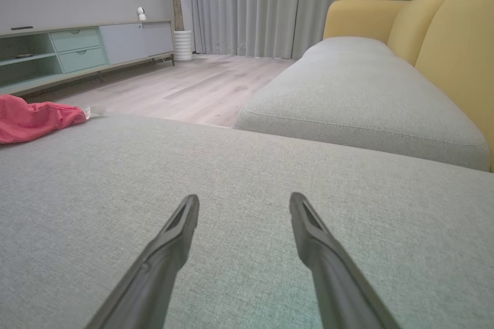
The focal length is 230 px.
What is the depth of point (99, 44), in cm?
192.7
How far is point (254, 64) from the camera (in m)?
2.964
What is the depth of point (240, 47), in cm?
350.5
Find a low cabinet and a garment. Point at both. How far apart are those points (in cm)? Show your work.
Low cabinet: at (62, 50), depth ≈ 168.7 cm
Garment: at (8, 119), depth ≈ 32.0 cm
Gap in the image plane ≈ 139.1 cm
Depth gap = 168.7 - 32.0 = 136.7 cm
Distance = √(gap in the image plane² + depth gap²) = √(139.1² + 136.7²) = 195.0 cm
